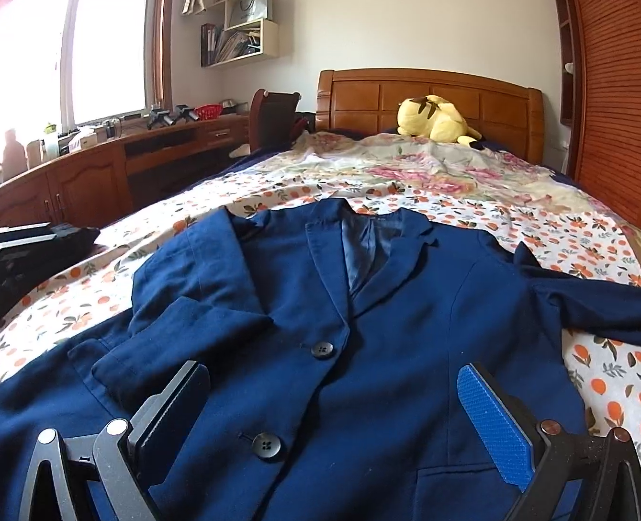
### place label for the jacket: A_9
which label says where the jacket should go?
label A_9

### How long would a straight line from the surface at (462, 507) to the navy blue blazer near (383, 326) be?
approx. 18.6 cm

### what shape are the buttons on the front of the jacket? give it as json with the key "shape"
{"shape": "round"}

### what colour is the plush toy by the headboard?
it's yellow.

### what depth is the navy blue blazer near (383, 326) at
approx. 27.8 cm

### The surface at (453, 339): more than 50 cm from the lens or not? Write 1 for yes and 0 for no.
0

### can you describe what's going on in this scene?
a blazer is laid out on a bed with flowery bedding, and two gripper jaws reach in from the bottom of the view. a plush toy sits near the wooden headboard. there's a bright window and a wooden desk with small items on the left.

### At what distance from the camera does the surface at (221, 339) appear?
approx. 24.1 cm

